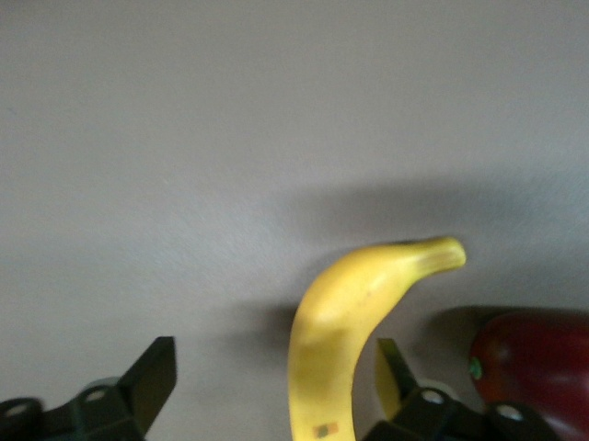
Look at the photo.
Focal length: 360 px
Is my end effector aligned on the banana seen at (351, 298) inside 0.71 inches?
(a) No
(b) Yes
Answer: a
